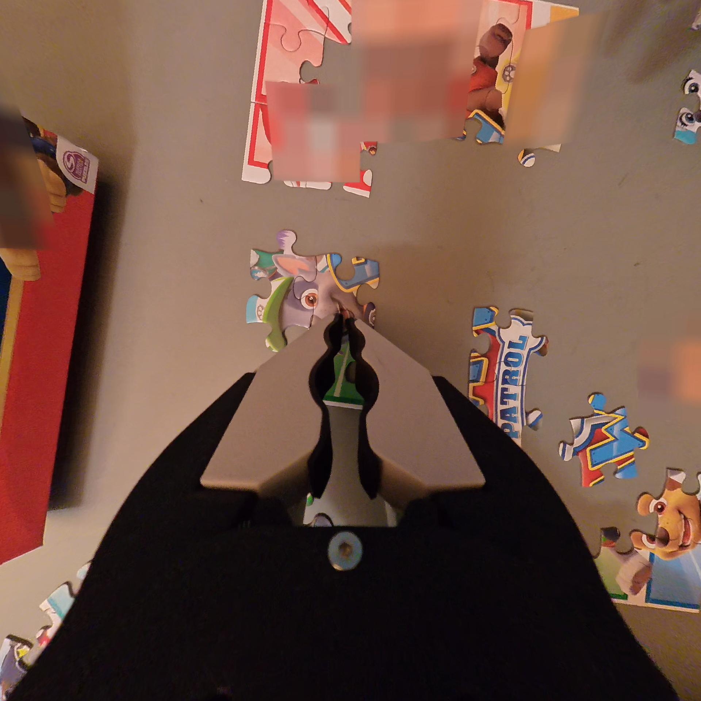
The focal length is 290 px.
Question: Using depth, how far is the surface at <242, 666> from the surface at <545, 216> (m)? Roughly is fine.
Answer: roughly 0.21 m

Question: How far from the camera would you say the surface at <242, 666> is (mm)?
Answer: I'd estimate 39 mm.

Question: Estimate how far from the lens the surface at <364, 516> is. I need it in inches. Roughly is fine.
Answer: The camera is 6 in from the surface at <364, 516>.

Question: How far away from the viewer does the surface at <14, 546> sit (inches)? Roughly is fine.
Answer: 5 in from the camera.

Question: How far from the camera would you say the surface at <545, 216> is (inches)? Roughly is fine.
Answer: Its depth is about 6 in.

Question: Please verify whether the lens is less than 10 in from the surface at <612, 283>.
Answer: yep

